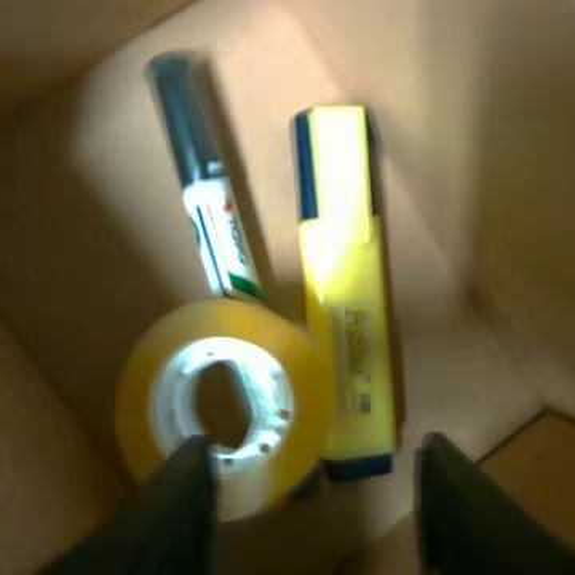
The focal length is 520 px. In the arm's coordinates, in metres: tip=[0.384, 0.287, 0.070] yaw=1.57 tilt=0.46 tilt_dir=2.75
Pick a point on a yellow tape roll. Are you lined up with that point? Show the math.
Yellow tape roll: pixel (221, 329)
Spot straight below the gripper: (285, 418)
Offset right in the picture ≈ -0.016 m
Offset up in the picture ≈ 0.023 m
Picture right, in the arm's axes = (cos(yaw), sin(yaw)) = (cos(1.57), sin(1.57)) = (0.001, 1.000)
Picture up, in the arm's axes = (-sin(yaw), cos(yaw)) = (-1.000, 0.001)
Move = offset right × picture right + offset up × picture up = -0.016 × (0.001, 1.000) + 0.023 × (-1.000, 0.001) = (-0.023, -0.016) m
Goal = tip + move = (0.384, 0.287) + (-0.023, -0.016) = (0.361, 0.271) m
Distance to move = √((-0.023)² + (-0.016)²) = 0.028 m
Lined up (within 0.02 m)? 0.028 ≥ 0.02, so no
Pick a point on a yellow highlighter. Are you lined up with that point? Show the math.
Yellow highlighter: pixel (339, 232)
Spot straight below the gripper: (285, 418)
Offset right in the picture ≈ 0.019 m
Offset up in the picture ≈ 0.051 m
Picture right, in the arm's axes = (cos(yaw), sin(yaw)) = (cos(1.57), sin(1.57)) = (0.001, 1.000)
Picture up, in the arm's axes = (-sin(yaw), cos(yaw)) = (-1.000, 0.001)
Move = offset right × picture right + offset up × picture up = 0.019 × (0.001, 1.000) + 0.051 × (-1.000, 0.001) = (-0.051, 0.019) m
Goal = tip + move = (0.384, 0.287) + (-0.051, 0.019) = (0.333, 0.306) m
Distance to move = √((-0.051)² + 0.019²) = 0.054 m
Lined up (within 0.02 m)? 0.054 ≥ 0.02, so no
